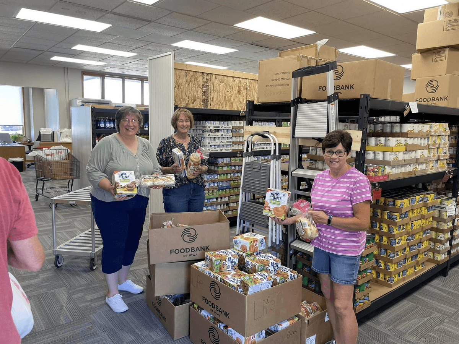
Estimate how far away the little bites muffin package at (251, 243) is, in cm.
235.7
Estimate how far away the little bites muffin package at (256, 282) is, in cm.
192.0
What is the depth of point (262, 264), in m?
2.164
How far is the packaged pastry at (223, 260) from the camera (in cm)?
221.1
